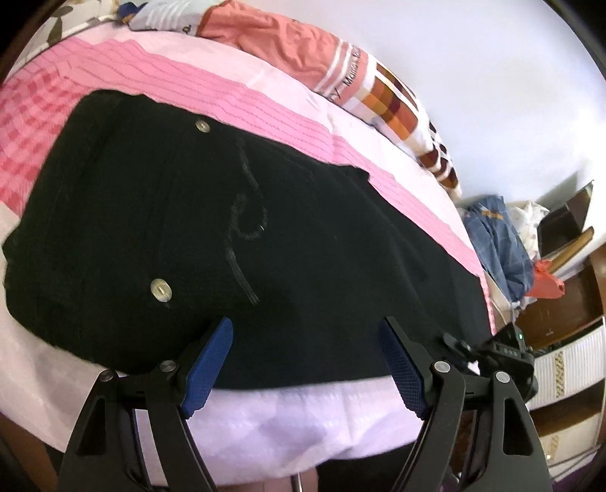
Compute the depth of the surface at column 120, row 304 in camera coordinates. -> 0.086 metres
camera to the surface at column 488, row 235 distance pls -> 0.747 metres
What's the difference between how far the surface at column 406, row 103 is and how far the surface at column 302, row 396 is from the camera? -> 0.297 metres
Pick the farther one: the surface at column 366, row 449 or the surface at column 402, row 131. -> The surface at column 402, row 131
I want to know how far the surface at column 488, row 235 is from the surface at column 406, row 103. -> 0.677 metres
